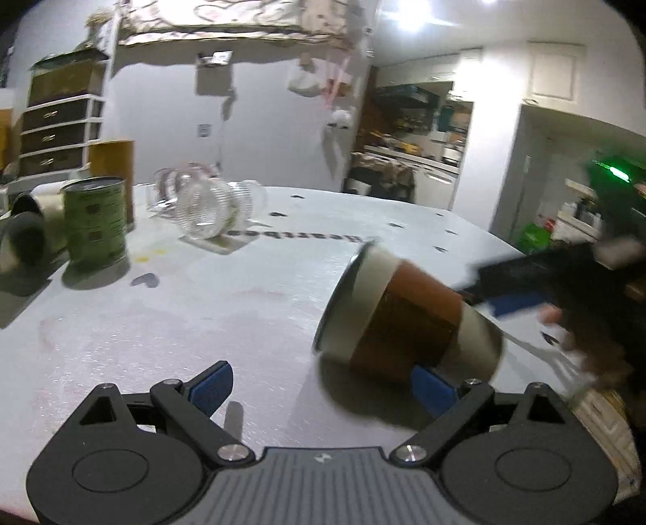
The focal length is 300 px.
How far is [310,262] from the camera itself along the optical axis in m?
0.336

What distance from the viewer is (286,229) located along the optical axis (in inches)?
16.54

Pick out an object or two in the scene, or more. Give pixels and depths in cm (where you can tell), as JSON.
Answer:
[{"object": "cup", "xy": [408, 318], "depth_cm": 14.2}, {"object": "green can", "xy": [96, 222], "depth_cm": 22.0}, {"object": "tall brown tube", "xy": [113, 170]}, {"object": "white table", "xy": [242, 315], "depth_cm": 22.6}]

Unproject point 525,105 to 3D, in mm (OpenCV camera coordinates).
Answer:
(1240, -1153, 1245)

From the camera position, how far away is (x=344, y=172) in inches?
52.02

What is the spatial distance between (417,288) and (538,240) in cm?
205.8

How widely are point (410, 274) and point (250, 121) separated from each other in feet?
3.964

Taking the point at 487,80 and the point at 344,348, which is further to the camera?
the point at 487,80

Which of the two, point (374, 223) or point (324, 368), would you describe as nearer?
point (324, 368)

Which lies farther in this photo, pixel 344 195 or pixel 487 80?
pixel 487 80

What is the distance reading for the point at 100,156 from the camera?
0.283 metres

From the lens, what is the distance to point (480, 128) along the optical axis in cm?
163.8

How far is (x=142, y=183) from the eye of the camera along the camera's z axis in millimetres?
1040

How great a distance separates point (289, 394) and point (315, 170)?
1267 mm

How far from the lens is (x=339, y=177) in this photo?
1327 mm

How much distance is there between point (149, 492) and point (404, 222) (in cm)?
63.1

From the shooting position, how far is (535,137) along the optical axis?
56.04 inches

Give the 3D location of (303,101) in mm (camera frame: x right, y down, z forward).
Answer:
(-78, -819, 1085)
